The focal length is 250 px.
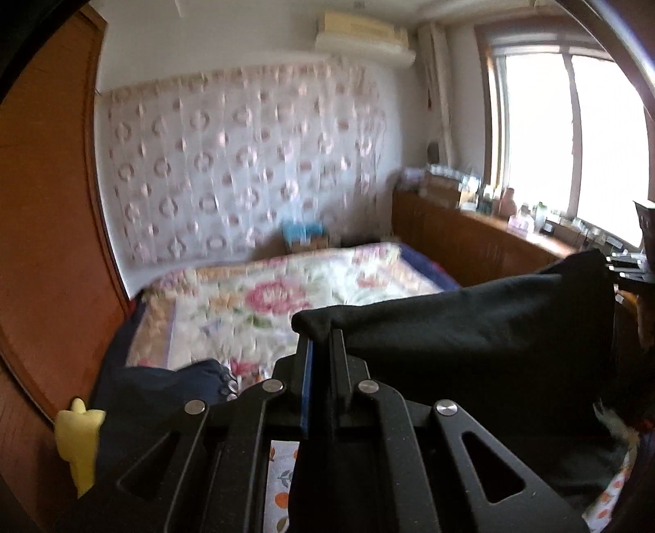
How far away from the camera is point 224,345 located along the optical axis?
75.9 cm

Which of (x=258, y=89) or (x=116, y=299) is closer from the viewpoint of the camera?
(x=116, y=299)

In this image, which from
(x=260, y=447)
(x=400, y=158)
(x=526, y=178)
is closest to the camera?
(x=260, y=447)

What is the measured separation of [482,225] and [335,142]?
1.206 meters

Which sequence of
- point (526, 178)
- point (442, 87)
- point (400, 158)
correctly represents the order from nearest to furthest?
point (526, 178), point (442, 87), point (400, 158)

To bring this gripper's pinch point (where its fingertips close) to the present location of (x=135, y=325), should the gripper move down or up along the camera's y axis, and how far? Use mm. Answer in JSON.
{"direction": "down", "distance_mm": 149}

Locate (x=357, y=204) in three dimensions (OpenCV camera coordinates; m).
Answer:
(0.300, -0.599, 2.018)

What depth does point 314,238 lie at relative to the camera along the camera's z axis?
183.7 centimetres

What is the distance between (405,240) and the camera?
208.8 cm

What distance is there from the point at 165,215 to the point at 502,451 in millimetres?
1958

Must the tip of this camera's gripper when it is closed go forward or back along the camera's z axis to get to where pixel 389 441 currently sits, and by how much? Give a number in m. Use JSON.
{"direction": "back", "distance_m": 0.076}

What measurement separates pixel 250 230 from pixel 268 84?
1115mm

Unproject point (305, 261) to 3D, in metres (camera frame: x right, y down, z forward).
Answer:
(-0.086, -0.080, 1.326)

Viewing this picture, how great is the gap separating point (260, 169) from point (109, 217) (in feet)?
3.954

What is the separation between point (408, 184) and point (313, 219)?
852mm

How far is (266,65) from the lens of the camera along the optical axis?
51.07 inches

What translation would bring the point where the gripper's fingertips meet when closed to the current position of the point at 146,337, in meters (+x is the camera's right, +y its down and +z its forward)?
(-0.595, 0.170, 0.565)

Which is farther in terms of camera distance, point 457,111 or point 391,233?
point 391,233

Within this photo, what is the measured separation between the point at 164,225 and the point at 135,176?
0.443m

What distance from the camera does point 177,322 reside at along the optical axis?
81.1 centimetres

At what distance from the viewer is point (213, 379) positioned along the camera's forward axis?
233mm

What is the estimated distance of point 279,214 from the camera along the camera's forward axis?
187.6cm

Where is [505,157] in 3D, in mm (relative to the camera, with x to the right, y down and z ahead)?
(1371, -890, 1360)

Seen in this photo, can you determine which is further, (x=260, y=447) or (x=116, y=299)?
(x=116, y=299)

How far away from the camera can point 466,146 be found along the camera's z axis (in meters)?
1.585

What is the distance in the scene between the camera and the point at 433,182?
5.366ft

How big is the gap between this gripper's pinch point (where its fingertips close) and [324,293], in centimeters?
92.2
